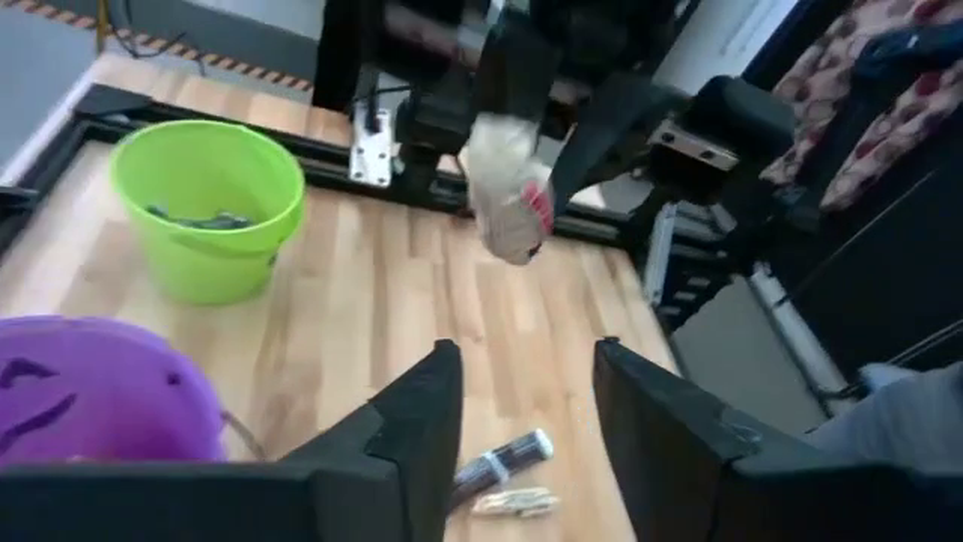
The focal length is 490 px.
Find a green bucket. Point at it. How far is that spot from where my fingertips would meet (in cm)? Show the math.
Where the fingertips would meet: pixel (531, 361), depth ≈ 11.0 cm
Green bucket: pixel (211, 204), depth ≈ 50.8 cm
Forward = object depth − fingertip depth = 50.8 − 11.0 = 39.8 cm
Right of the fingertips ≈ -29.8 cm
Down from the fingertips ≈ -9.5 cm
Distance = √(forward² + right² + down²) = √(39.8² + (-29.8)² + (-9.5)²) = 50.6 cm
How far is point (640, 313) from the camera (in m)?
0.70
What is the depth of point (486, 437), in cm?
47.9
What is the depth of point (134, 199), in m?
0.42
